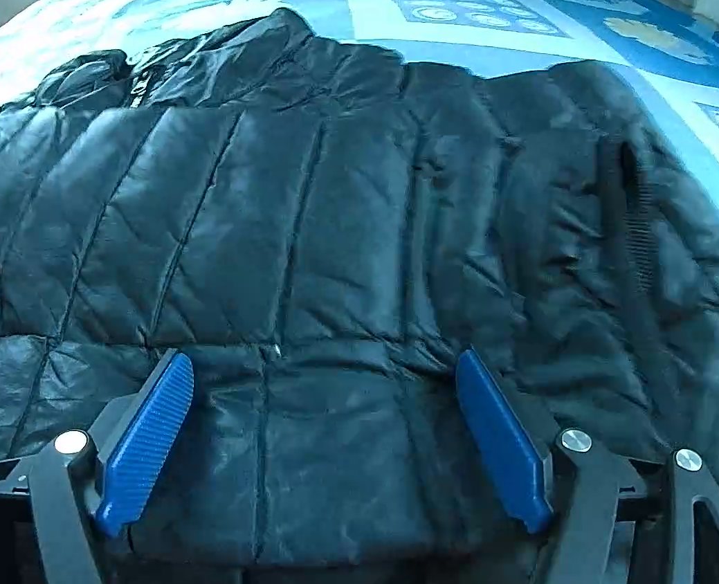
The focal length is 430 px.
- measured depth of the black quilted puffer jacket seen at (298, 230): 147 millimetres
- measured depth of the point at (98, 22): 416 millimetres
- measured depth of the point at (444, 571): 89 millimetres
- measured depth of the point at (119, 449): 69 millimetres
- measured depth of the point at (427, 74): 215 millimetres
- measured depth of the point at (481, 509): 95 millimetres
